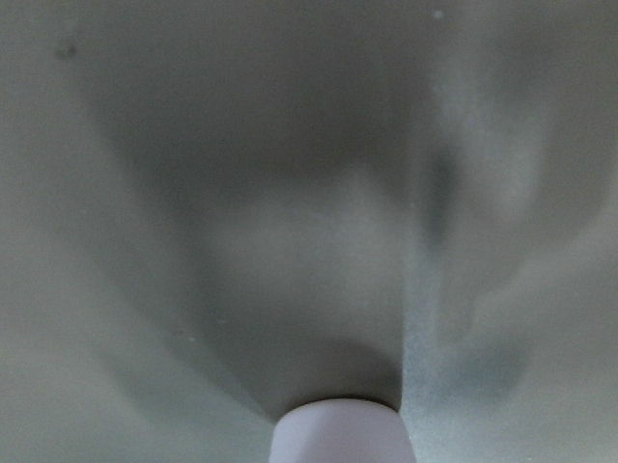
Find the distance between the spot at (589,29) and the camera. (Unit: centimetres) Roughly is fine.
approx. 8 cm
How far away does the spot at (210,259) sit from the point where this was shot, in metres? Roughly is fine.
approx. 0.12 m
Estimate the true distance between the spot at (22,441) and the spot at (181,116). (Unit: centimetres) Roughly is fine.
approx. 20 cm
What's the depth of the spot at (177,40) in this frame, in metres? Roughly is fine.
approx. 0.08 m
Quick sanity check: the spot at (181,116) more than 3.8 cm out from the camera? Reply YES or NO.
YES
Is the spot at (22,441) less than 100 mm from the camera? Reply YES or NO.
NO
